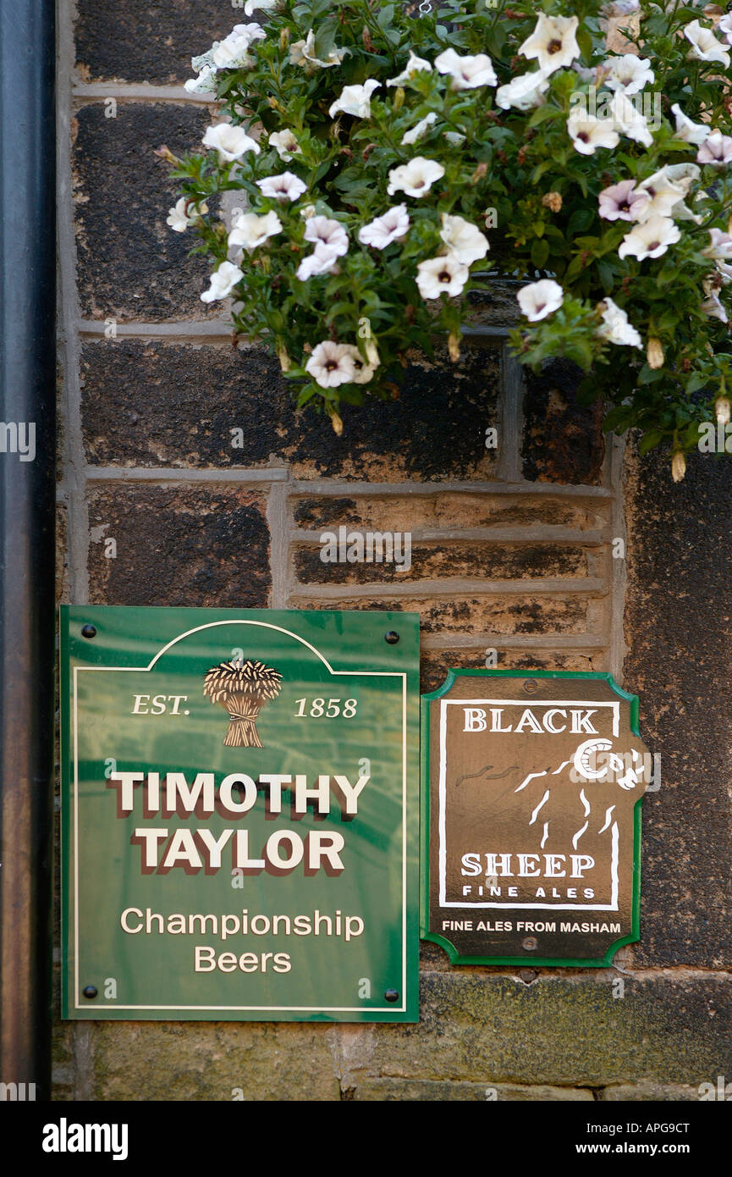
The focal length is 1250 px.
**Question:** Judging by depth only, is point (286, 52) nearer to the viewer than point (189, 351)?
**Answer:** Yes.

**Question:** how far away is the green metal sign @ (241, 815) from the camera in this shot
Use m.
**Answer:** 1.46 m.

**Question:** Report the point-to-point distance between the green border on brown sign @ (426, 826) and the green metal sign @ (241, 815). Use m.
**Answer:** 0.22 m.

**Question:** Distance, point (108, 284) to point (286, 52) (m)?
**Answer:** 0.38 m.

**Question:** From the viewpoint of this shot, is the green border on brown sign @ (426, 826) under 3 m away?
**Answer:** Yes.

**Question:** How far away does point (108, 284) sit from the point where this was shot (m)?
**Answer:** 1.50 m.

